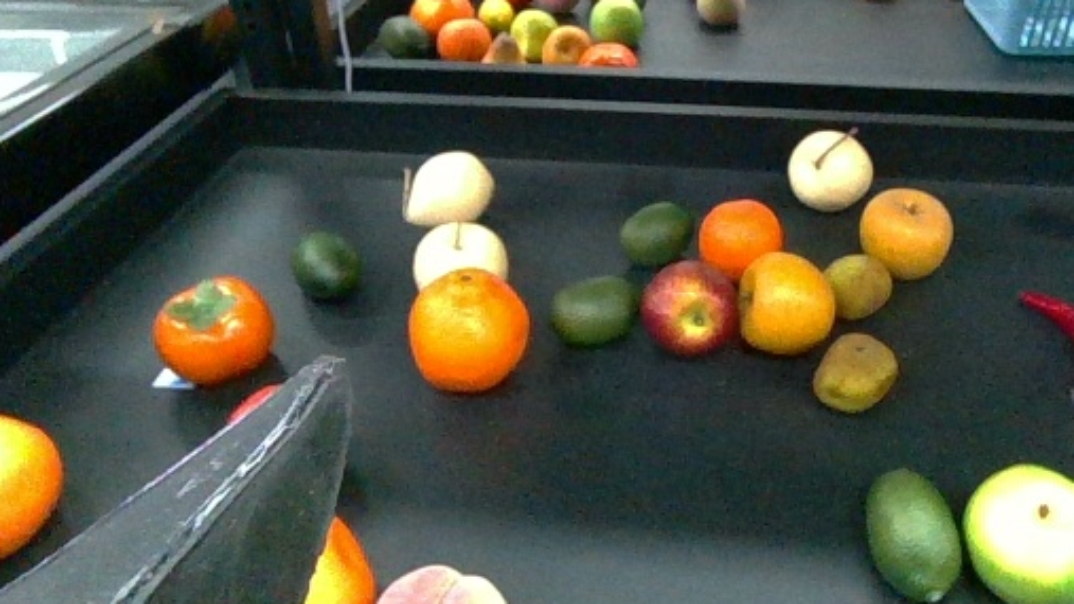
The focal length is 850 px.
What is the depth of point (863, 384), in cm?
65.5
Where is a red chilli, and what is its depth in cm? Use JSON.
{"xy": [1070, 327], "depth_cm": 72.9}
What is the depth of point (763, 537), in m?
0.572
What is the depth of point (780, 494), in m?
0.601
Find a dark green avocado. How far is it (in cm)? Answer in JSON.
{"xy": [911, 533], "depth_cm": 52.7}
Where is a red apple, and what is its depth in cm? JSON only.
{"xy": [691, 308], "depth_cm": 70.3}
